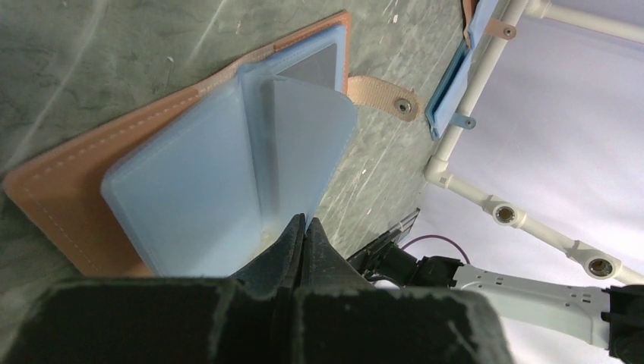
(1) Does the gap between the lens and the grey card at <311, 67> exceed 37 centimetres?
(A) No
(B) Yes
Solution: (A) No
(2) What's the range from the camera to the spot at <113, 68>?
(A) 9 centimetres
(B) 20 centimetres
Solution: (A) 9 centimetres
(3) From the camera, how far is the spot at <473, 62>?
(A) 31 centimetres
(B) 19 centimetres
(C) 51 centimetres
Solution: (C) 51 centimetres
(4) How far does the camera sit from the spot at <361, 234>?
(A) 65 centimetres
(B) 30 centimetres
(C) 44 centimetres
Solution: (C) 44 centimetres
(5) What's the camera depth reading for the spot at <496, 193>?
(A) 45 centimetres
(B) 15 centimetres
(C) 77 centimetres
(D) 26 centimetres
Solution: (C) 77 centimetres
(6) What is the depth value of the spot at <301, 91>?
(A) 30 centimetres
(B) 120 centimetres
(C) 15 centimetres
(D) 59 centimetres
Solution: (C) 15 centimetres
